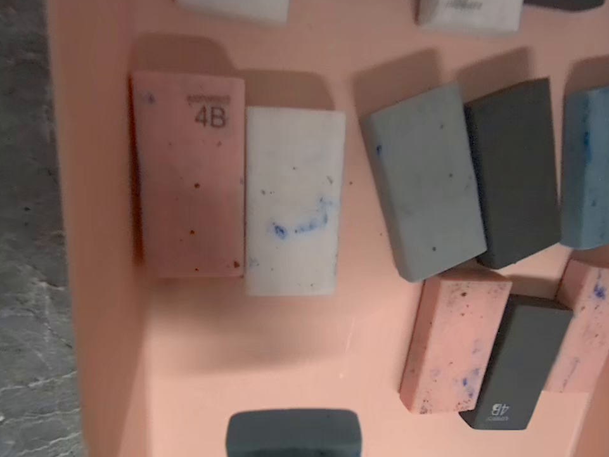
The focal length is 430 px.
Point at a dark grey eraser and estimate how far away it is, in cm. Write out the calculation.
Position in the image: (509, 118)
Edge pixels: (506, 88), (521, 259)
Span in the image = √((521 − 506)² + (259 − 88)²) = 172 px
Real span ≈ 4.4 cm
Depth = focal length × real span / span in the image = 430 × 4.4 / 172 = 11.0 cm
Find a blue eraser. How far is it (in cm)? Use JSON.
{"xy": [606, 118], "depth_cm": 11.9}
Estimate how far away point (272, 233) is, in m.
0.11
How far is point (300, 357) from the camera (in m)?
0.13
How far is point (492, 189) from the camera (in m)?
0.11
